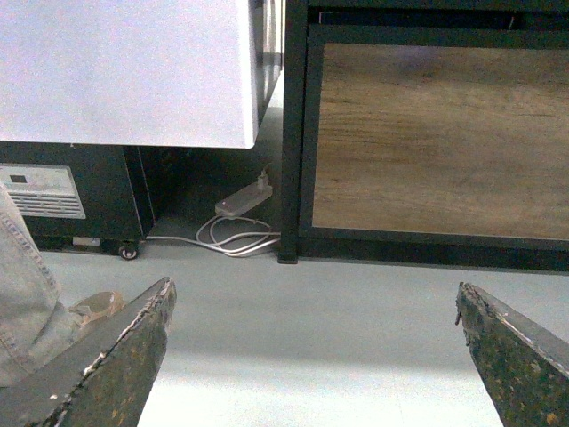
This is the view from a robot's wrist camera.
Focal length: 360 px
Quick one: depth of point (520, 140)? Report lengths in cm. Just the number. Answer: 70
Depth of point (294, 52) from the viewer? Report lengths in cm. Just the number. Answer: 63
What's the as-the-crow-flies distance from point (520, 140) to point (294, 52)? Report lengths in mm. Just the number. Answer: 480
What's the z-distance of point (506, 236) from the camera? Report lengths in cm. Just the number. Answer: 83
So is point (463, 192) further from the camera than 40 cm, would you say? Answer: yes
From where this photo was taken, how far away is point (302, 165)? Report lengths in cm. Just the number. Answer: 75
